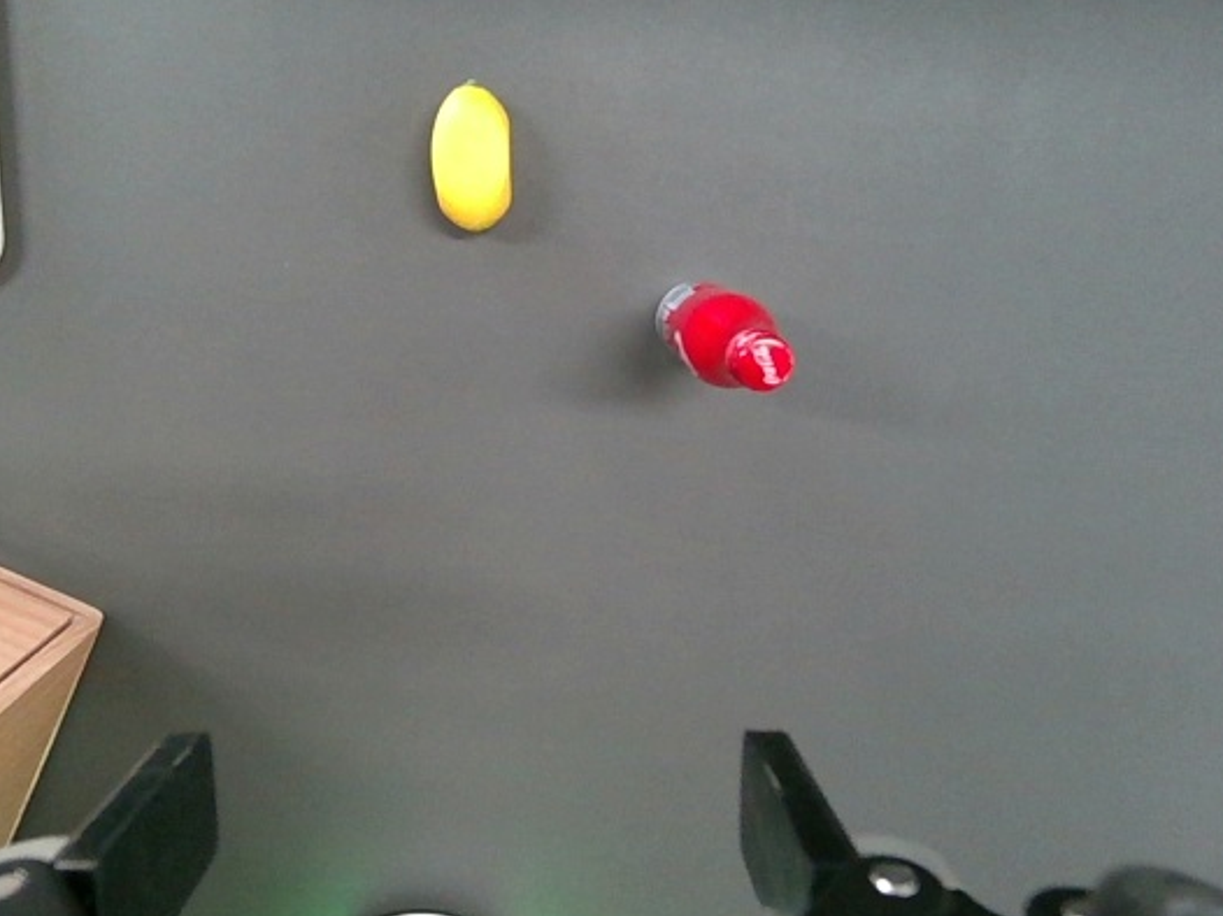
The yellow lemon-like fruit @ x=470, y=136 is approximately 47 mm in width.
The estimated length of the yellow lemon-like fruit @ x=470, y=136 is 84 mm.
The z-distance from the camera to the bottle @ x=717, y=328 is 451 mm.
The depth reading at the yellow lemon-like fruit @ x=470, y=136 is 522 mm.
